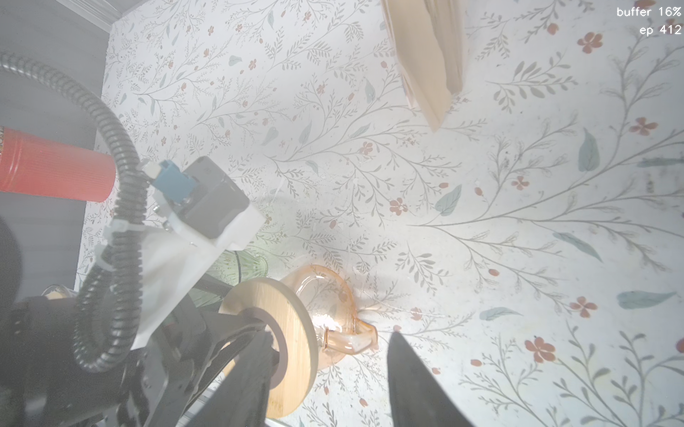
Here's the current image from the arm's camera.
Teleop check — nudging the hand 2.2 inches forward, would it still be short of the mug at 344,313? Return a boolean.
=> True
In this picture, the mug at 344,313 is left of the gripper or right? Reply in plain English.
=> In the photo, the mug at 344,313 is found to the right of the gripper.
